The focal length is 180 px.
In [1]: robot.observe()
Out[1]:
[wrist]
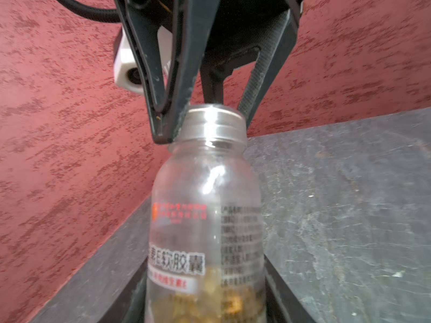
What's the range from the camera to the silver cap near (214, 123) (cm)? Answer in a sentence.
It's about 7.5 centimeters away.

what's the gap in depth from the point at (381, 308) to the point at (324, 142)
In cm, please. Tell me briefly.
Around 26.5 centimeters, I think.

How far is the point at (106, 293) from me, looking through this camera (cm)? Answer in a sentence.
It's roughly 30.8 centimeters from the lens.

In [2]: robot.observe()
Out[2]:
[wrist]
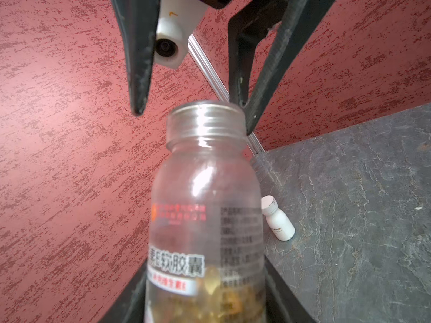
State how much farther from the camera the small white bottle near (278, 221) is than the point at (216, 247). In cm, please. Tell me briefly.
About 25.5 centimeters.

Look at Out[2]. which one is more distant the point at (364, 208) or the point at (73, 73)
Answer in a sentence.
It's the point at (73, 73).

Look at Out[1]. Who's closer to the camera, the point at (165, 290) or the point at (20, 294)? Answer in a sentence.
The point at (165, 290) is in front.

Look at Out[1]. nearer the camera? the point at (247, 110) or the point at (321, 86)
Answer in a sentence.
Pretty sure it's the point at (247, 110).

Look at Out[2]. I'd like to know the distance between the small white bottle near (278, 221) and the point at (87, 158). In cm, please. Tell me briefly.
Around 43.7 centimeters.

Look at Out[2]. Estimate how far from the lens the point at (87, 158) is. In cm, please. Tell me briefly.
Maybe 42.0 centimeters.

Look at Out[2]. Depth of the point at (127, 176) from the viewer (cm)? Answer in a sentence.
It's roughly 46.9 centimeters from the lens.

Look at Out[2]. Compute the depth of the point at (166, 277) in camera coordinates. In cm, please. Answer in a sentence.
I'd say 6.1 centimeters.

